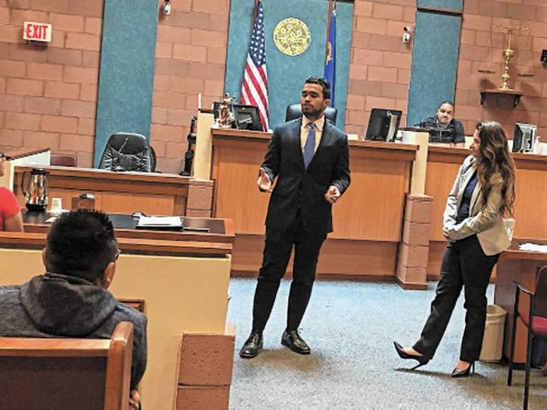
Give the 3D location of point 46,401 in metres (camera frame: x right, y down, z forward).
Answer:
(-0.47, 0.40, 1.72)

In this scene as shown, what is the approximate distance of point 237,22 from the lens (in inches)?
370

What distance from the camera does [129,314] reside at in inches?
83.2

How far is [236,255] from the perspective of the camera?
22.2 feet

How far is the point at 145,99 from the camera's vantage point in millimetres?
9316

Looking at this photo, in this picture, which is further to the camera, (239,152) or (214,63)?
(214,63)

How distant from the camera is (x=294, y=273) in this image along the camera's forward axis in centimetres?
475

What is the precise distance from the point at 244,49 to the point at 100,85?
1.65 metres

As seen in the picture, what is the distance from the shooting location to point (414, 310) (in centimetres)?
603

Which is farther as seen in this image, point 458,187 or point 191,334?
point 458,187

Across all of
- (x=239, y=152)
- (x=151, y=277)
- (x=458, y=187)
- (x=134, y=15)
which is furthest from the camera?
(x=134, y=15)

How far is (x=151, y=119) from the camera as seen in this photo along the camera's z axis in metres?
9.34

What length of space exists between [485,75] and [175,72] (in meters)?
3.70

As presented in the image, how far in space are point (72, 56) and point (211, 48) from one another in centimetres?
152

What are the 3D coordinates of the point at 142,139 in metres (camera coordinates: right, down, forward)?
(-1.19, -0.59, 7.59)

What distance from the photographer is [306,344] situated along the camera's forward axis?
4859 mm

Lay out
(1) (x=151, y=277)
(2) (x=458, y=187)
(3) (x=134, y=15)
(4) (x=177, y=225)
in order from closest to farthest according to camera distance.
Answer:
1. (1) (x=151, y=277)
2. (4) (x=177, y=225)
3. (2) (x=458, y=187)
4. (3) (x=134, y=15)

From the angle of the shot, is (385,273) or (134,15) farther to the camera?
(134,15)

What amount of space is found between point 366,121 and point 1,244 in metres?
7.15

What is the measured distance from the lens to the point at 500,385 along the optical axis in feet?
14.5

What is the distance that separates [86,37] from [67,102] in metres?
0.74

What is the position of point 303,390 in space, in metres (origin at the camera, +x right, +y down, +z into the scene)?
(0.15, 0.92, 4.13)

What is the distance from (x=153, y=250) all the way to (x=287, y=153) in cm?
178
